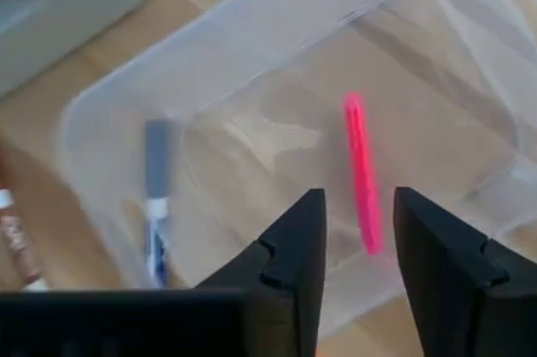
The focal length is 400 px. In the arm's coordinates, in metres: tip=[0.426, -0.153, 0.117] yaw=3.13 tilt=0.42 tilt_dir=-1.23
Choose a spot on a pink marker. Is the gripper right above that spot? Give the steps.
Pink marker: at (360, 172)
Going straight down, the gripper lands at: (375, 175)
Offset right in the picture ≈ -0.009 m
Offset up in the picture ≈ 0.002 m
Picture right, in the arm's axes = (cos(yaw), sin(yaw)) = (cos(3.13), sin(3.13)) = (-1.000, 0.012)
Picture up, in the arm's axes = (-sin(yaw), cos(yaw)) = (-0.012, -1.000)
Move = offset right × picture right + offset up × picture up = -0.009 × (-1.000, 0.012) + 0.002 × (-0.012, -1.000) = (0.009, -0.002) m
New position = tip + move = (0.426, -0.153) + (0.009, -0.002) = (0.435, -0.155) m
Distance to move = √(0.009² + (-0.002)²) = 0.009 m
Lined up (within 0.02 m)? 0.009 < 0.02, so yes
